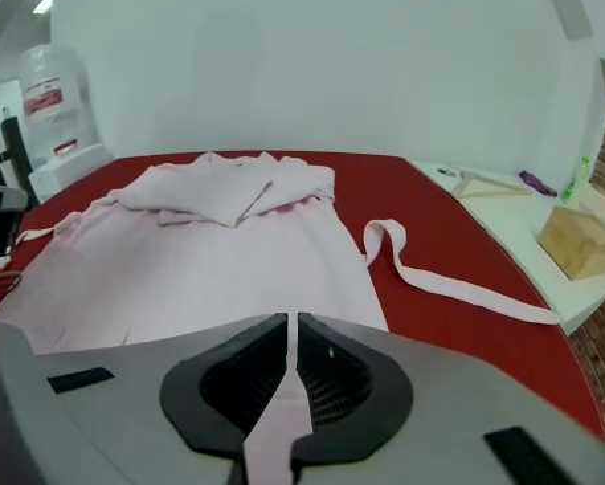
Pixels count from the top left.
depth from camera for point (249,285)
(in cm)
20.0 centimetres

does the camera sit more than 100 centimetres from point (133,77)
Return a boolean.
false

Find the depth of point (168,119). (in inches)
21.4 inches

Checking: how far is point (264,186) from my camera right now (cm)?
35.9 centimetres

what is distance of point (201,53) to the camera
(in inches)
16.3 inches

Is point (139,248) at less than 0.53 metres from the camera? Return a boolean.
true

